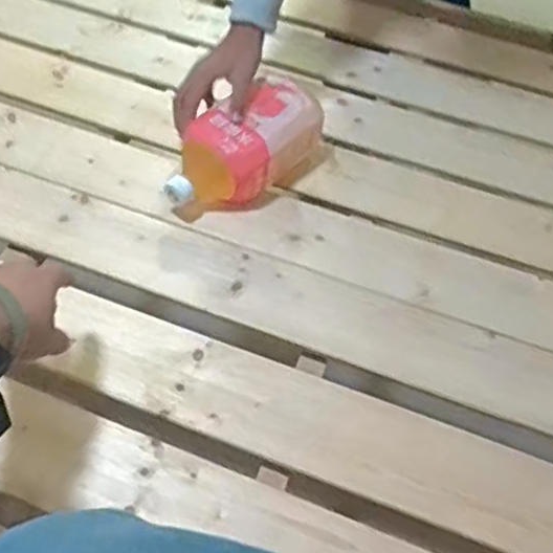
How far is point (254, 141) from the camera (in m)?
0.779
